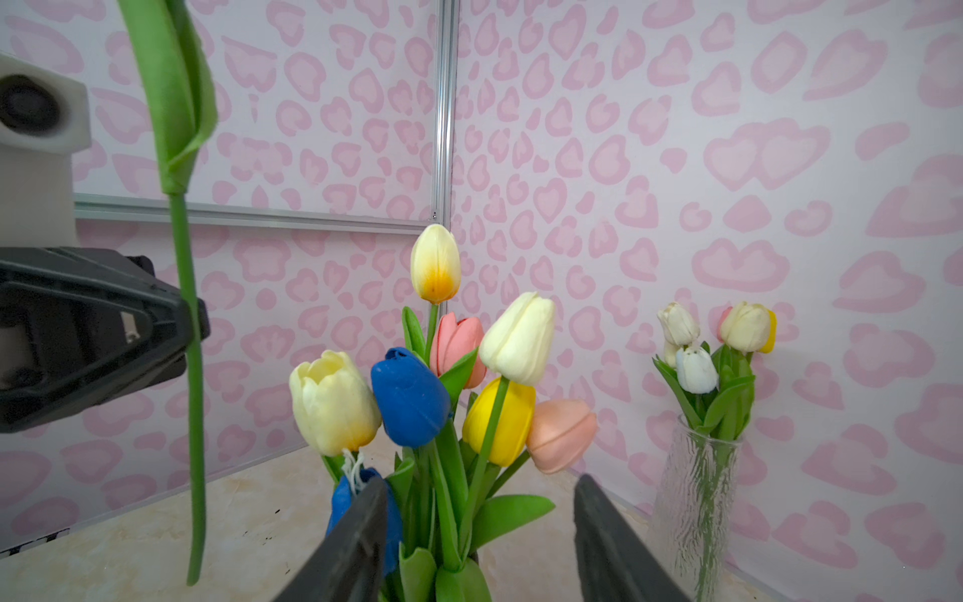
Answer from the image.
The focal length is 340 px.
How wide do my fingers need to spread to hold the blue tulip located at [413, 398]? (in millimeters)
30 millimeters

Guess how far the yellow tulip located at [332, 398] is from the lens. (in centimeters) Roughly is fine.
14 centimeters

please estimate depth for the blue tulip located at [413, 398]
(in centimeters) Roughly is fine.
15 centimeters

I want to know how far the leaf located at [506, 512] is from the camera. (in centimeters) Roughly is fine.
18 centimeters

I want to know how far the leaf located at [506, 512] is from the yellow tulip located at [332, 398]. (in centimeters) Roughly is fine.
11 centimeters

